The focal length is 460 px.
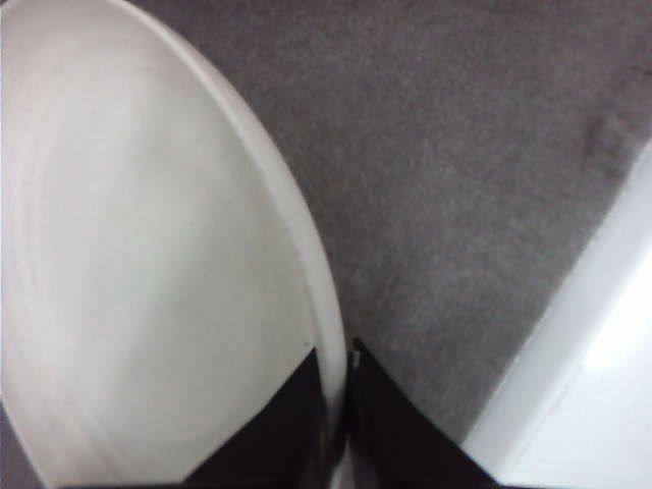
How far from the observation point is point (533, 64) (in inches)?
6.46

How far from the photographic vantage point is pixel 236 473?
6.9cm

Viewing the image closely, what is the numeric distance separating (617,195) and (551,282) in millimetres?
37

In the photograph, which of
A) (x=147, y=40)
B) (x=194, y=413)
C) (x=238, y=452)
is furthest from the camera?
(x=194, y=413)

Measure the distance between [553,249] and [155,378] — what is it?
0.154m

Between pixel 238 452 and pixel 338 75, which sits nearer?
pixel 238 452

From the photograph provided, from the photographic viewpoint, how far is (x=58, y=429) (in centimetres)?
21.1

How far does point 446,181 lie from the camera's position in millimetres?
170

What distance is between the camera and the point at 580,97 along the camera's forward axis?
0.161m

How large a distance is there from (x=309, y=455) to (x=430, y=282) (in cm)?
10.6

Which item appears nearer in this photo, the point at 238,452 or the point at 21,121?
the point at 238,452

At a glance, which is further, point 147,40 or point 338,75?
point 338,75

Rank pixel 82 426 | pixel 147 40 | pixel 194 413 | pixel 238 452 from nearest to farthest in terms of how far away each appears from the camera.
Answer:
pixel 238 452, pixel 147 40, pixel 194 413, pixel 82 426

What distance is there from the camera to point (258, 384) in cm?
14.3

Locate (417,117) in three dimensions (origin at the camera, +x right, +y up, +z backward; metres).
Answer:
(0.029, 0.047, -0.172)

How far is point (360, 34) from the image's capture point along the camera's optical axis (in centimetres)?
17.5

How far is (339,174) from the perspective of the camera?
0.179 meters

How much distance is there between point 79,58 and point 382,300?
13.2cm

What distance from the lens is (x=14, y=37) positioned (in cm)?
15.8

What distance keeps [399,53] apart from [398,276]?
3.28 inches

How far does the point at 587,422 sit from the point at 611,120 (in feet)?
0.347

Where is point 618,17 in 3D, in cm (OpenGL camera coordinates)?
(9.5, 7.7, -15.8)

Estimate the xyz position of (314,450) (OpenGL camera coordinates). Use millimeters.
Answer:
(-4, -36, -81)
